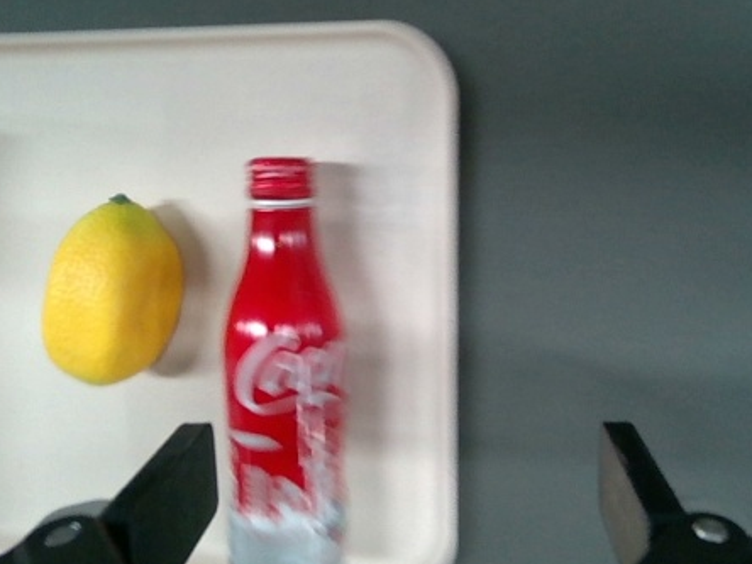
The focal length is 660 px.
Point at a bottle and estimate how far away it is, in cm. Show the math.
Location: (287, 371)
Endpoints: (226, 381), (342, 381)
Size in the image = 342 - 226 = 116 px
True size ≈ 4.6 cm
Depth = focal length * true size / size in the image = 660 * 4.6 / 116 = 26.2 cm
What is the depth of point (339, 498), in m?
0.266
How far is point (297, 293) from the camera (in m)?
0.258
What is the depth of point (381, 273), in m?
0.318
